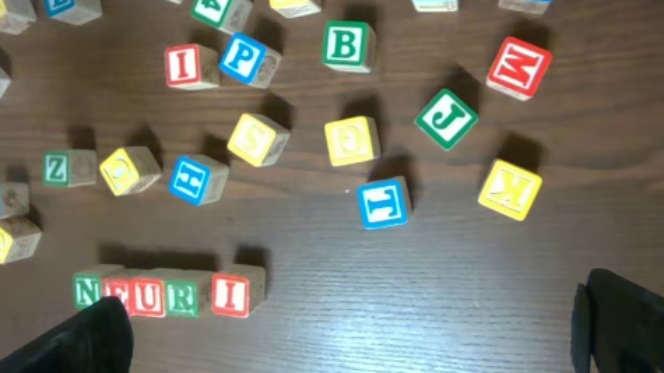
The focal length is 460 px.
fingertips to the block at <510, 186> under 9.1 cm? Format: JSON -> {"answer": false}
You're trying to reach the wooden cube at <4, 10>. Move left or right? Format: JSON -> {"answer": "left"}
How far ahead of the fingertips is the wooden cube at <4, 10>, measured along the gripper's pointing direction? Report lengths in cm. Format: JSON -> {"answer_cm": 33.7}
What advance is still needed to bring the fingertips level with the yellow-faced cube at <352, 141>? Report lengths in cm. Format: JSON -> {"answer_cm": 21.5}
